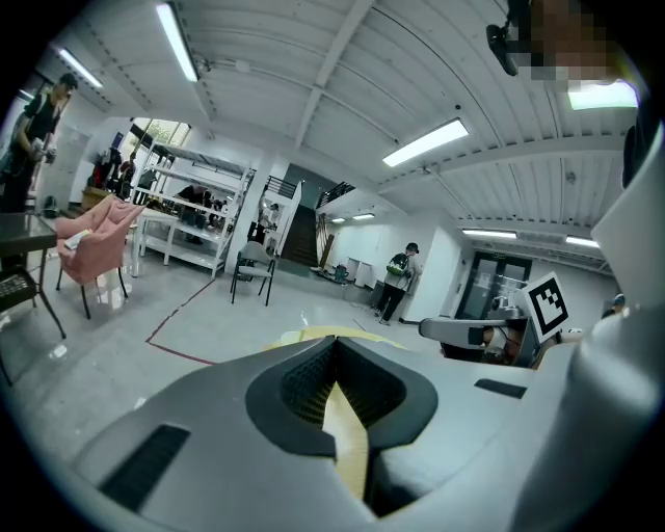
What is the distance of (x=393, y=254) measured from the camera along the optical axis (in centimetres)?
439.9

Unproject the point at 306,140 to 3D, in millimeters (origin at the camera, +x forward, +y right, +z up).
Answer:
(2718, -581, 2544)

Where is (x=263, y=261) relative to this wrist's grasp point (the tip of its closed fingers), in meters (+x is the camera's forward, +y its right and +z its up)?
(2.089, -1.053, 0.094)

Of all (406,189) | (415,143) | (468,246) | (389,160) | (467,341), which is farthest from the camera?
(468,246)

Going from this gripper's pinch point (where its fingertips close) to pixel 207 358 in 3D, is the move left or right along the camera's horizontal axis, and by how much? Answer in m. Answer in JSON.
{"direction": "left", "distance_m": 0.968}

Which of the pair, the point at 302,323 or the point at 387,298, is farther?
the point at 387,298

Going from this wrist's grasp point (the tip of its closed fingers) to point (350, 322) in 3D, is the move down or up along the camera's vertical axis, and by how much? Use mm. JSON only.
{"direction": "down", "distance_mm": 985}

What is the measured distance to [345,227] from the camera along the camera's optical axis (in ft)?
23.173

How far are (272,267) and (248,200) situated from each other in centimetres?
157.6

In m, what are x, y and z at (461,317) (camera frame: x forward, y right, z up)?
(4.356, 4.371, -1.835)

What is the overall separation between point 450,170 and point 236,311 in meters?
3.609

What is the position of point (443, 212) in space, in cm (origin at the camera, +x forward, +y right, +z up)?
(337.9, 273.4, 129.9)

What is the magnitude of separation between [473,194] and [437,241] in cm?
139.5

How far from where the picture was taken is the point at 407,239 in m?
4.054

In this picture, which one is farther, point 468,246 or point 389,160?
point 468,246

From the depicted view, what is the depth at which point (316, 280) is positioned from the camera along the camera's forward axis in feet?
12.481

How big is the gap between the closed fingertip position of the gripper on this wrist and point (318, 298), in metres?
3.295

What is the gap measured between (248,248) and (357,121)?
2.507 metres

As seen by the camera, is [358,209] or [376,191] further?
[358,209]

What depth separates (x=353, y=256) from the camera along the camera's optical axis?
5945 mm

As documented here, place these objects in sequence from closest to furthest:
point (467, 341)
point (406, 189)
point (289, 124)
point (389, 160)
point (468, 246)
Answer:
point (467, 341) < point (389, 160) < point (289, 124) < point (406, 189) < point (468, 246)

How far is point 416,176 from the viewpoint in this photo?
8.301 feet

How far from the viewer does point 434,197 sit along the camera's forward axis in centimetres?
312.7

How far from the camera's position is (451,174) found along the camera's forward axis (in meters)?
2.146

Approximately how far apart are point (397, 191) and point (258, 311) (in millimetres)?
3935

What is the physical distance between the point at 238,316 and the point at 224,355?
668mm

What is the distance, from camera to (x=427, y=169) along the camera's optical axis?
190.7cm
